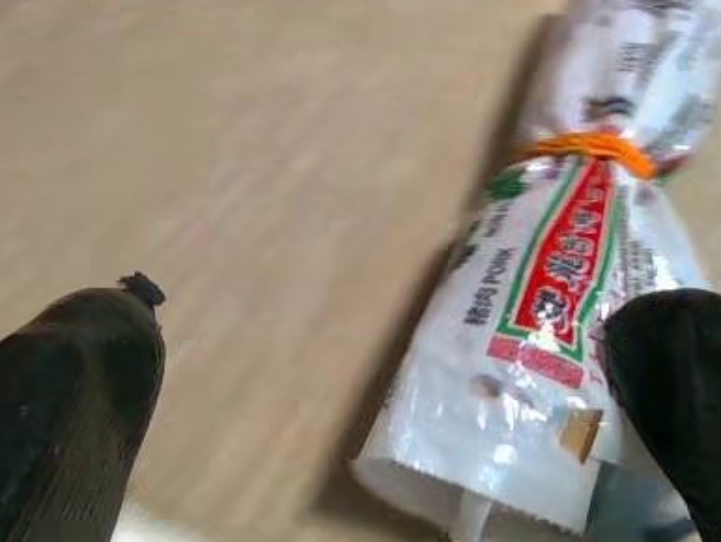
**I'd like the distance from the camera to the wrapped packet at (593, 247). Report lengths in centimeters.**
11.9 centimeters

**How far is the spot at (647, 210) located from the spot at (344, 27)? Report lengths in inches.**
4.7 inches

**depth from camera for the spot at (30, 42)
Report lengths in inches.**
9.8 inches

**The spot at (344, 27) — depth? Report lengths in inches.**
8.4 inches

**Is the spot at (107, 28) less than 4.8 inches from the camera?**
nope

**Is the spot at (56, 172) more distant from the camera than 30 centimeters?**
nope

